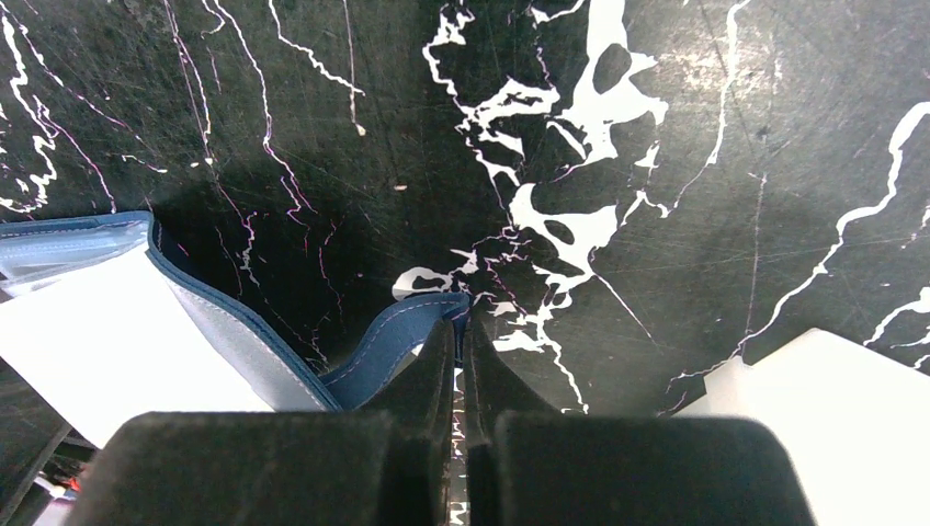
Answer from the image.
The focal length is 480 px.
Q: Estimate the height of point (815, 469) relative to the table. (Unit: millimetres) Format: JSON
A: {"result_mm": 36}
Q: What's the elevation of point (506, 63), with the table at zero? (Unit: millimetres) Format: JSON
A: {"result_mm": 0}
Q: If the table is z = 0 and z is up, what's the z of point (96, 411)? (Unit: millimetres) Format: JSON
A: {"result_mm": 38}
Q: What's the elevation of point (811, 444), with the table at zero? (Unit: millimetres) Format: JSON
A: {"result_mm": 30}
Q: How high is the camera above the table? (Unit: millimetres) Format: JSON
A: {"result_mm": 99}
